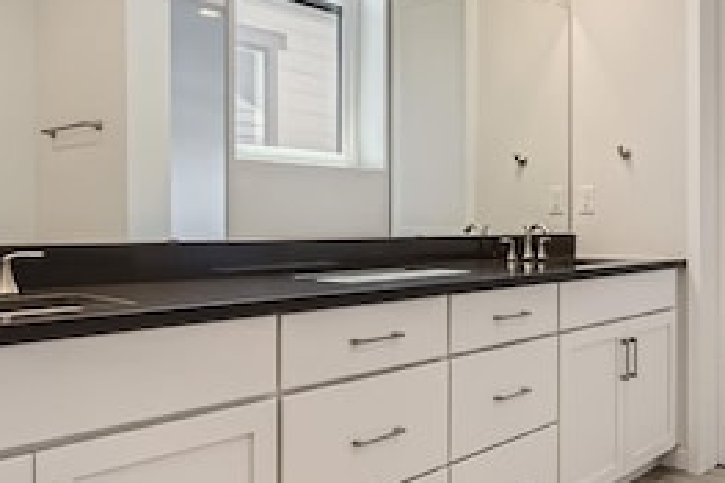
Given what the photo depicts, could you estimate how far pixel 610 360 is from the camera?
7.72ft

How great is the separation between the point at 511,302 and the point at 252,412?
824mm

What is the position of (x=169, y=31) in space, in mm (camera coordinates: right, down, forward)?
(-453, -518, 1928)

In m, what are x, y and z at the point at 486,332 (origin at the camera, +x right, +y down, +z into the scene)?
(0.33, 0.23, 1.90)

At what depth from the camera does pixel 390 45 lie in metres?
2.46

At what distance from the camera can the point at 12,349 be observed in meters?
1.17

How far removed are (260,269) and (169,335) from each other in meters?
0.83

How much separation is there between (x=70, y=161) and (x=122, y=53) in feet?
0.93

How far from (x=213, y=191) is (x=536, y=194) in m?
1.45

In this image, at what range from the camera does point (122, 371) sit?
128cm

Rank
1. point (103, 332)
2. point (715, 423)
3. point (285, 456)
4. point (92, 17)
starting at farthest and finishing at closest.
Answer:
point (715, 423) > point (92, 17) > point (285, 456) > point (103, 332)

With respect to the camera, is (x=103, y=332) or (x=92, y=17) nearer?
(x=103, y=332)

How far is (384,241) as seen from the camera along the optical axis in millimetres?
2465

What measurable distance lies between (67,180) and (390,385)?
2.80 feet

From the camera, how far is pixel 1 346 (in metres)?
1.16

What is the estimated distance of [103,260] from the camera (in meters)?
1.86

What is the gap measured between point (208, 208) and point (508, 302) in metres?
0.82

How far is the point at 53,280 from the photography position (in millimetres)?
1796

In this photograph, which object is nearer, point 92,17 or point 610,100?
point 92,17

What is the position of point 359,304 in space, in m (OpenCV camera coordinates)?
(0.01, 0.13, 1.59)

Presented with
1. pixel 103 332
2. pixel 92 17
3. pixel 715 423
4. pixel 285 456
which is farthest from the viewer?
pixel 715 423

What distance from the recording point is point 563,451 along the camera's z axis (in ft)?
7.12

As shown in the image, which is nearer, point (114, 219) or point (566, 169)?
point (114, 219)
